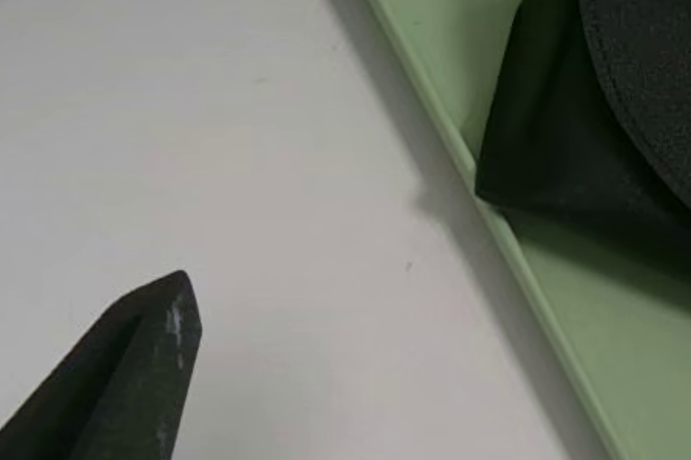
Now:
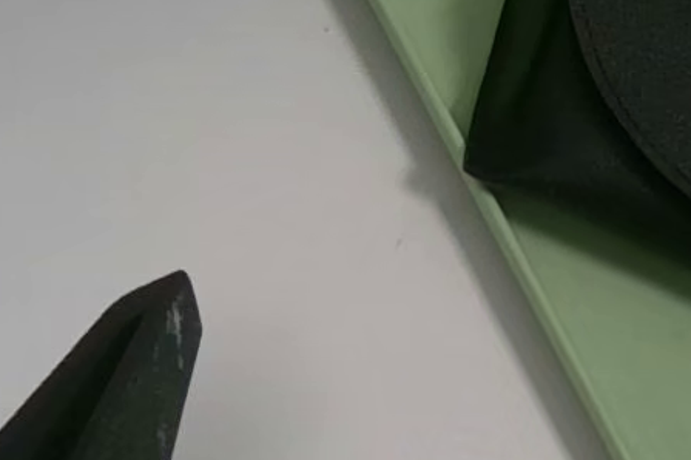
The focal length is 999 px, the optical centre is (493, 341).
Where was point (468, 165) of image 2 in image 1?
[480, 189]
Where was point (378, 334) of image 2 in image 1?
[387, 359]
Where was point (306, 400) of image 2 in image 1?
[313, 427]
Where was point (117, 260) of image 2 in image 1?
[120, 284]
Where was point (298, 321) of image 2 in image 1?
[305, 346]
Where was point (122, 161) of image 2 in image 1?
[125, 182]
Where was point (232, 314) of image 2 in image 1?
[237, 339]
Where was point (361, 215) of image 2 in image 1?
[369, 236]
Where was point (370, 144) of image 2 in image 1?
[379, 163]
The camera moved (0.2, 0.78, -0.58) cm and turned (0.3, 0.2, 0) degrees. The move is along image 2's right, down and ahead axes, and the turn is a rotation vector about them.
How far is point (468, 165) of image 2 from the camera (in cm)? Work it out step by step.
In image 1: (480, 189)
Lens distortion: small
With the camera's turn undone = (480, 189) rotated by (-0.3, -0.2, 0) degrees = (477, 194)
Disparity in y = 194 − 165 = 29 px
Pixels from centre = 194 − 341 = -147 px
Depth = (focal length × move down − pixels from centre × move ahead) / disparity = (999 × 0.78 − (-147) × (-0.58)) / 29 = (779.22 − 85.26) / 29 = 693.96 / 29 = 23.9 cm
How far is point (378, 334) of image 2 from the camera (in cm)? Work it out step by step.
In image 1: (387, 359)
Lens distortion: small
With the camera's turn undone = (387, 359) rotated by (-0.3, -0.2, 0) degrees = (383, 364)
Disparity in y = 364 − 334 = 30 px
Pixels from centre = 364 − 341 = 23 px
Depth = (focal length × move down − pixels from centre × move ahead) / disparity = (999 × 0.78 − 23 × (-0.58)) / 30 = (779.22 − (-13.34)) / 30 = 792.56 / 30 = 26.4 cm
